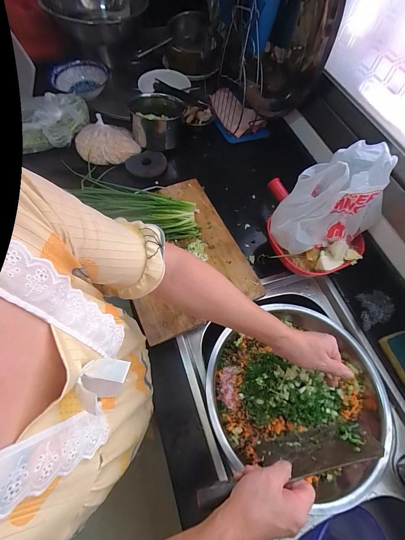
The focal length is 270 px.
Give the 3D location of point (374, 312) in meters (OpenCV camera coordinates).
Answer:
(0.383, 0.095, 0.590)

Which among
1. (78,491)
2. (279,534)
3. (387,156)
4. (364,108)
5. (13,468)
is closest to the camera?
(13,468)

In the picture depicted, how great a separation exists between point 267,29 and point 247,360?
889 mm

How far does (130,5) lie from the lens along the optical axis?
3.007 feet

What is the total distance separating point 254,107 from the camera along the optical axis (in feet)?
2.95

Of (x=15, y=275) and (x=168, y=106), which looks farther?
(x=168, y=106)

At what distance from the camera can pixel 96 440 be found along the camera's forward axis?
0.879 ft

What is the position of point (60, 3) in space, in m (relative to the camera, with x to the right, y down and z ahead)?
(-0.470, -0.880, 0.877)

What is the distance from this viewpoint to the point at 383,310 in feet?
1.99

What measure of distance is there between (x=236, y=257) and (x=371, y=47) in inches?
20.12

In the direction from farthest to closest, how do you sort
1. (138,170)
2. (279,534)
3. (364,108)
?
(138,170) → (364,108) → (279,534)

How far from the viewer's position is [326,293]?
2.180 feet

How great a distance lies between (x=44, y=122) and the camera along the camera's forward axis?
746mm

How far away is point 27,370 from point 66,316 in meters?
0.05

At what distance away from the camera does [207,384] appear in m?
0.55

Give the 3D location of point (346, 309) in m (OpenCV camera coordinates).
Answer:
(0.350, 0.097, 0.643)

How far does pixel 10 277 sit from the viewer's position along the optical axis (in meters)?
0.20

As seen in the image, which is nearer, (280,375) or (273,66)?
(280,375)

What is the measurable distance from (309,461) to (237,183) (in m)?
0.69

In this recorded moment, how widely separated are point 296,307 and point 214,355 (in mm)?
238

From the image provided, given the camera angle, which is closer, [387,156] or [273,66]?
[387,156]

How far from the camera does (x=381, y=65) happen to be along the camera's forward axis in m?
0.53

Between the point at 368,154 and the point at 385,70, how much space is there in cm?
17.8
